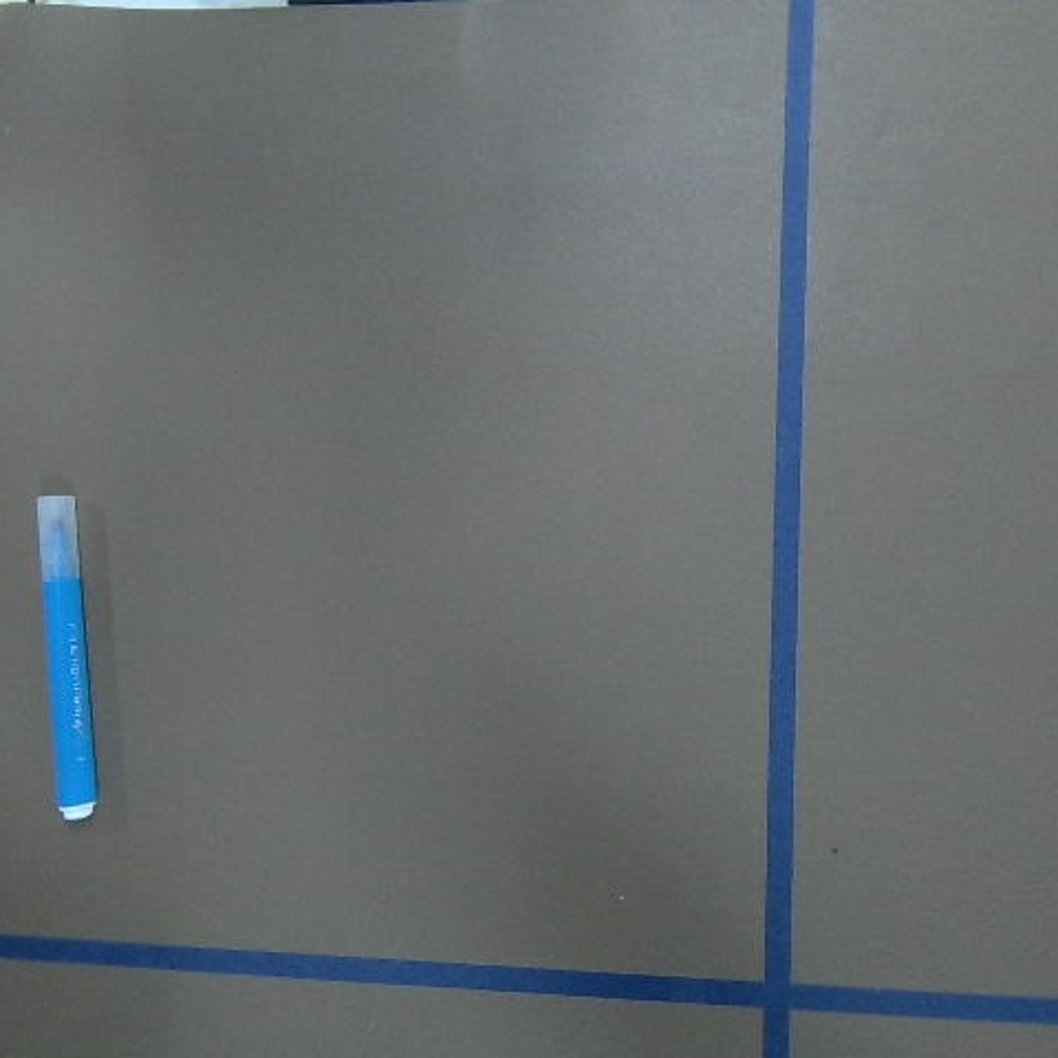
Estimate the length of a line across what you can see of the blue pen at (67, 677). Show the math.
Physical size ≈ 13.3 cm
Endpoints: (55, 495), (78, 819)
Size in the image = √((78 − 55)² + (819 − 495)²) = 325 px
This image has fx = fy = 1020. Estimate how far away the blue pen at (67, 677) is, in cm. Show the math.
Distance = focal length × physical size / size in the image = 1020 × 13.3 / 325 = 41.7 cm
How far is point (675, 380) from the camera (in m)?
0.411
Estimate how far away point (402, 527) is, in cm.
41.9
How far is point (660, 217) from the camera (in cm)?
41.5
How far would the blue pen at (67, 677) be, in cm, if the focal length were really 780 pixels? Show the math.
Distance = focal length × physical size / size in the image = 780 × 13.3 / 325 = 31.9 cm
